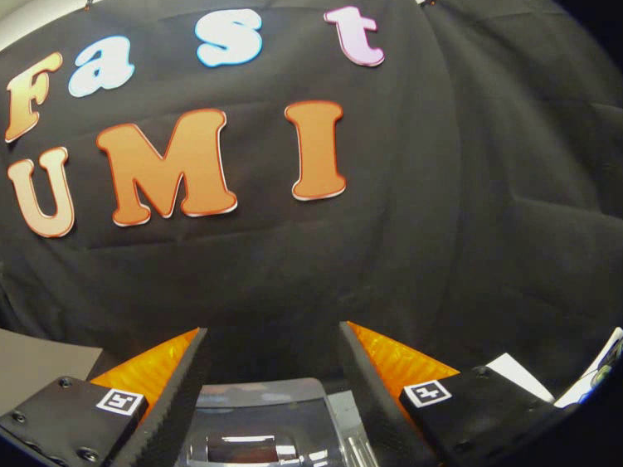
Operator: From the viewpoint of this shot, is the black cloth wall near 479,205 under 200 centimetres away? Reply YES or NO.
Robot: YES
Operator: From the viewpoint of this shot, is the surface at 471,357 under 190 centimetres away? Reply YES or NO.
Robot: YES
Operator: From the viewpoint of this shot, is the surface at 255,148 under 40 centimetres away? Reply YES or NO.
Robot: NO
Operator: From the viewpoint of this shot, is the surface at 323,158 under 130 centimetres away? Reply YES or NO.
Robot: YES
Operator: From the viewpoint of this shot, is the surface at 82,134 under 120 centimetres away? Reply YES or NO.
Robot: YES
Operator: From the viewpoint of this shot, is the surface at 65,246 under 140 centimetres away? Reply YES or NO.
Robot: YES
